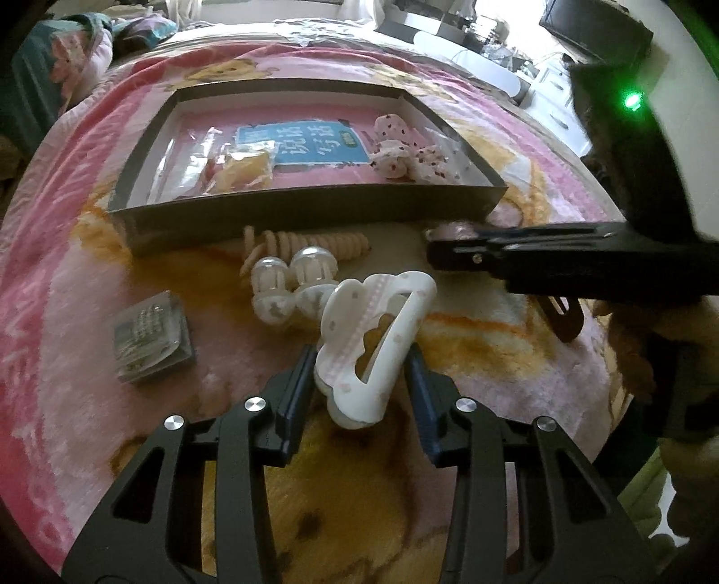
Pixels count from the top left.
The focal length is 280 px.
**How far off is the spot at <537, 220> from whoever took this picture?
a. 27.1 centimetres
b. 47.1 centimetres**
a

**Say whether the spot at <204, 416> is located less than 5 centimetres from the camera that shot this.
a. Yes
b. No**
b

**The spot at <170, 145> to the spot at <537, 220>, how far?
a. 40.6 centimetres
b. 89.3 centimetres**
a

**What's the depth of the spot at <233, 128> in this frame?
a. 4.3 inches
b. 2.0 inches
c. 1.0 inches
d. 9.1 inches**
d

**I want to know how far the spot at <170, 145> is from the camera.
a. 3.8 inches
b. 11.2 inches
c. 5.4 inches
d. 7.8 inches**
d

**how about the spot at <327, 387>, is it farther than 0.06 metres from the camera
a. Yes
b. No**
a

